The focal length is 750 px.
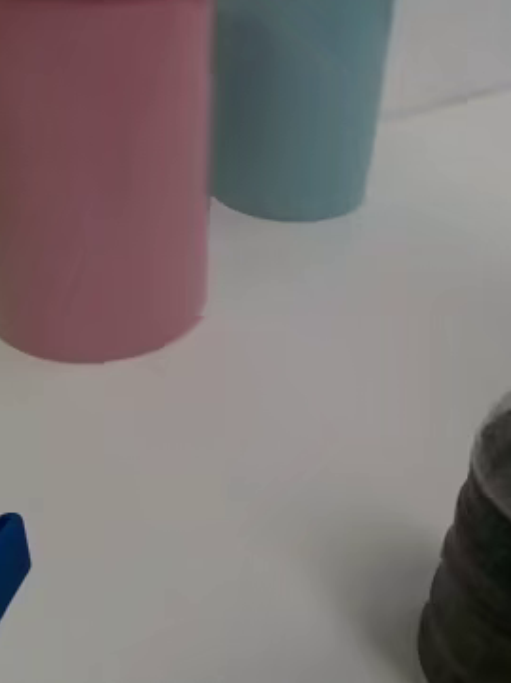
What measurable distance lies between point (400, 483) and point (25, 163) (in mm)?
260

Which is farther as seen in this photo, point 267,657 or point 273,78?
point 273,78

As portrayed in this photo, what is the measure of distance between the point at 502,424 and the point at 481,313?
1.014 feet

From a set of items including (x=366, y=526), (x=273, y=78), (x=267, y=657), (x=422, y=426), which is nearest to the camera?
(x=267, y=657)

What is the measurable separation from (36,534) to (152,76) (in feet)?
0.769

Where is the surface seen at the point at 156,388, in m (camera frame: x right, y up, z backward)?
(-0.059, -0.028, -0.458)

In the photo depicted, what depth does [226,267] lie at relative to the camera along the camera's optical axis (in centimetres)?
57.3

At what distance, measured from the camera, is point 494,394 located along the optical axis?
460 mm

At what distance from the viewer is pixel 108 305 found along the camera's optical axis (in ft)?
1.476

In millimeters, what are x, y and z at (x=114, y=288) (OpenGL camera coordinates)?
(-82, 31, -444)

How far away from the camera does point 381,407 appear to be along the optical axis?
0.448 meters

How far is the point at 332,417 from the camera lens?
1.446 feet

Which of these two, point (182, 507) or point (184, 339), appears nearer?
point (182, 507)

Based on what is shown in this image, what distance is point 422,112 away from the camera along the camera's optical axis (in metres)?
0.869

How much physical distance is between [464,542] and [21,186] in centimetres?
28.8

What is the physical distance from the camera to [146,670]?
0.315m

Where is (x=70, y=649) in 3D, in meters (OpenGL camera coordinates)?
(-0.077, -0.130, -0.322)

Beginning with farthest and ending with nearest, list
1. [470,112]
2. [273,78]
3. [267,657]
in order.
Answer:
[470,112], [273,78], [267,657]

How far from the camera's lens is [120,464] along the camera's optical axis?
0.407 metres

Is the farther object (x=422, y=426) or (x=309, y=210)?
(x=309, y=210)

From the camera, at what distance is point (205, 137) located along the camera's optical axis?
446 mm

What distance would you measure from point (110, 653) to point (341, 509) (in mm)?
131

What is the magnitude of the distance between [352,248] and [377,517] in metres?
0.279
